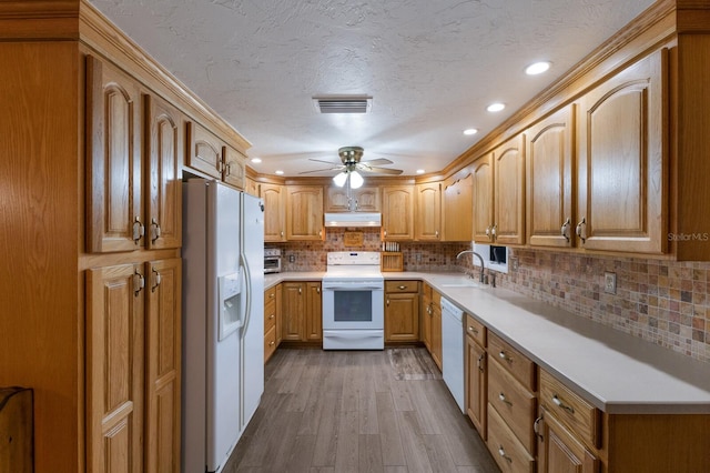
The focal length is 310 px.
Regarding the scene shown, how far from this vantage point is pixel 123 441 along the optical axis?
4.34ft

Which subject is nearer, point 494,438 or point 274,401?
point 494,438

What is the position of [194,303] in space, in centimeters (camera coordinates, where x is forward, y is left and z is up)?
(174, 89, -37)

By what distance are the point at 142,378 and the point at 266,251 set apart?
105 inches

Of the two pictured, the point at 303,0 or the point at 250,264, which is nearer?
the point at 303,0

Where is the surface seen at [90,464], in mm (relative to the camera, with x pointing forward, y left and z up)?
(1140, 965, -832)

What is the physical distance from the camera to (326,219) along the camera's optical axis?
4051mm

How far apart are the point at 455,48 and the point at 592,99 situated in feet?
2.22

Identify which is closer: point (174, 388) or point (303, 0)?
point (303, 0)

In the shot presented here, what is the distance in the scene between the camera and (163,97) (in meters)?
1.57

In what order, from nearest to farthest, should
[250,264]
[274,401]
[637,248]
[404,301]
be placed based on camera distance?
[637,248], [250,264], [274,401], [404,301]

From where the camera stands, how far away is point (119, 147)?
1.27 meters

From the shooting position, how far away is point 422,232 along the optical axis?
13.3ft

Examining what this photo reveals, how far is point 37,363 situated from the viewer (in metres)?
1.13

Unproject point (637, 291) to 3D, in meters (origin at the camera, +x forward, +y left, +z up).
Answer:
(1.52, -1.37, -0.27)

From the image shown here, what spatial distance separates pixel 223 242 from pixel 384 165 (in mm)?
2192

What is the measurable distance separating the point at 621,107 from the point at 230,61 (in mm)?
1678

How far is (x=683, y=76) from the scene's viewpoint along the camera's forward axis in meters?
1.07

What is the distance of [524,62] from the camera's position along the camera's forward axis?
146 centimetres

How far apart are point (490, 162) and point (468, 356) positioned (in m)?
1.51

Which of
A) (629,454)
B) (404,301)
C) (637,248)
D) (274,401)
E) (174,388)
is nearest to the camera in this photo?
(629,454)

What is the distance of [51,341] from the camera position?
1.12 meters

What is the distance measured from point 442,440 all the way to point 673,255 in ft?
5.82
